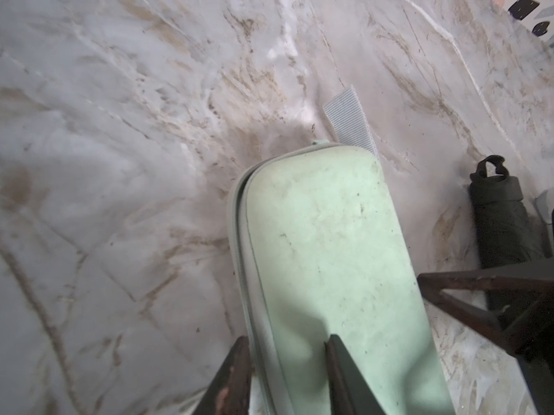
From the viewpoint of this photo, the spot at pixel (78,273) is 3.7 inches away.
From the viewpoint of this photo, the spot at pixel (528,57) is 14.5 inches away.
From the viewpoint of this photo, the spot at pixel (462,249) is 7.9 inches away.
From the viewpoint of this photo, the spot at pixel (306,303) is 3.5 inches away.
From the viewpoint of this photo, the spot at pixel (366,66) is 7.5 inches away.
